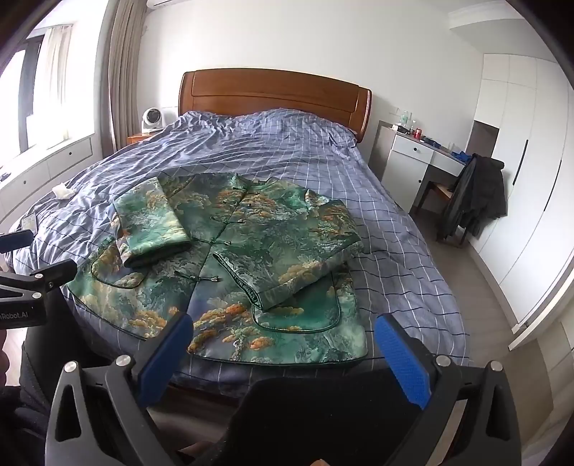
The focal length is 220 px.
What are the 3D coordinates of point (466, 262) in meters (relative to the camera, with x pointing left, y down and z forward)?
(-1.732, 0.134, 1.543)

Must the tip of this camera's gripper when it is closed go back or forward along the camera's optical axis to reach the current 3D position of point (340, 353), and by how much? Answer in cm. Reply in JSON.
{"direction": "forward", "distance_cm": 14.8}

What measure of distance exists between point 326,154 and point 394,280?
102.9 cm

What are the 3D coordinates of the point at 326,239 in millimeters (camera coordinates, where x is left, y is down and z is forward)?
(-86, -17, 434)

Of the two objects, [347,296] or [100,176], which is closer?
[347,296]

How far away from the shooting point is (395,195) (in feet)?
5.896

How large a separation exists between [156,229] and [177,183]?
0.281 m

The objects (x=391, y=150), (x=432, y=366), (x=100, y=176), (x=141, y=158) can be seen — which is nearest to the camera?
(x=432, y=366)

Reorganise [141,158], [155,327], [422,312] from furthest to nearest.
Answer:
[141,158], [422,312], [155,327]

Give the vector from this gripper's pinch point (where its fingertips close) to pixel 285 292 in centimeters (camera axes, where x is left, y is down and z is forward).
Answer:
(-0.3, 3.2, 20.6)

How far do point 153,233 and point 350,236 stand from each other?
0.406 m

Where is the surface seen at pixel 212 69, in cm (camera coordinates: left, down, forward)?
(67.7, -171.8, 152.9)

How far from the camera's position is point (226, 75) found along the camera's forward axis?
5.120 ft

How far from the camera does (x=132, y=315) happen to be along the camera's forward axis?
29.2 cm

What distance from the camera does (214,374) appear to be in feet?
0.947

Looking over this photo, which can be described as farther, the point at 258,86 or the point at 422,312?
the point at 258,86

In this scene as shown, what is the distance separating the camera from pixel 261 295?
1.040 feet

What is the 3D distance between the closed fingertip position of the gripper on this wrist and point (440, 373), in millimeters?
93

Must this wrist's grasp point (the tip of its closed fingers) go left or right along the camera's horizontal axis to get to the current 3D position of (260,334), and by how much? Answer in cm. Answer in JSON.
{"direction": "left", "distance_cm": 3.4}

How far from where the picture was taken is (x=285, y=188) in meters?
0.676

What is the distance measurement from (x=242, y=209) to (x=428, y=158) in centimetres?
179.9

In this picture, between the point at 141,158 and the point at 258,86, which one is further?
the point at 258,86

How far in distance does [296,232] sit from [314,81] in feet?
6.057

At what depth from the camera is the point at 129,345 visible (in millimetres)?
290

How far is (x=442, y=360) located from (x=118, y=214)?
57.9 cm

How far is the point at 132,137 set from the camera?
1681 mm

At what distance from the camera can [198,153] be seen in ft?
3.212
